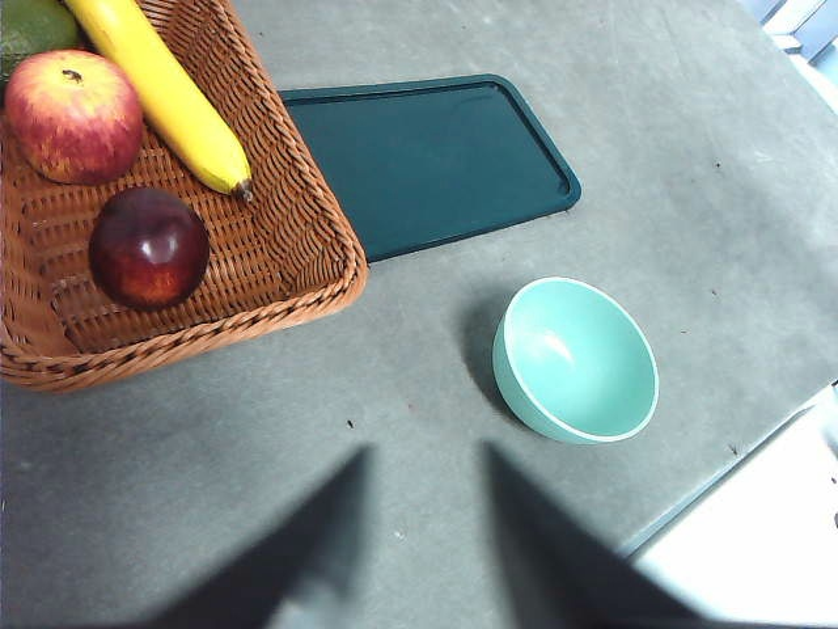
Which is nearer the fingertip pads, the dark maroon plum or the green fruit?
the dark maroon plum
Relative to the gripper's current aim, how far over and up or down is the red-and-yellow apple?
left 19.2 cm; up 6.0 cm
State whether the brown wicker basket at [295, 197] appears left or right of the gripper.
left
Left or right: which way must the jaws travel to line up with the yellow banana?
left
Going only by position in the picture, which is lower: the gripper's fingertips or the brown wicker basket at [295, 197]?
the gripper's fingertips
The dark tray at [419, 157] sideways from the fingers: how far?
left 0.9 cm
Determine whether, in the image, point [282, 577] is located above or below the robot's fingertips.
below
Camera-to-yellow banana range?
~38.0 cm
